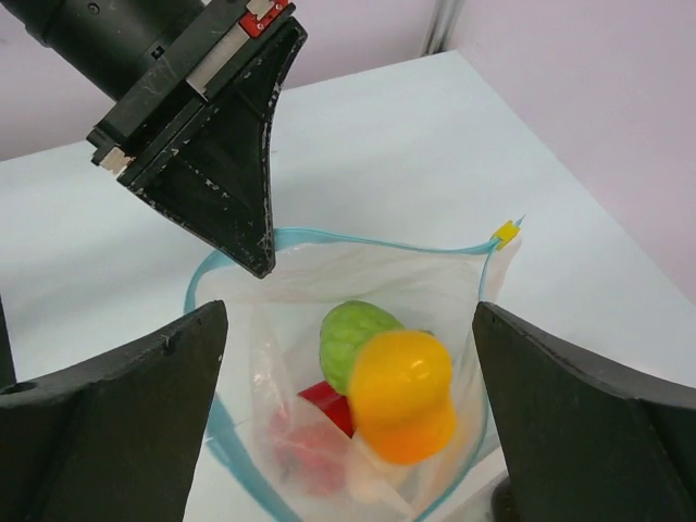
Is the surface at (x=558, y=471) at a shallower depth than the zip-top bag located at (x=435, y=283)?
yes
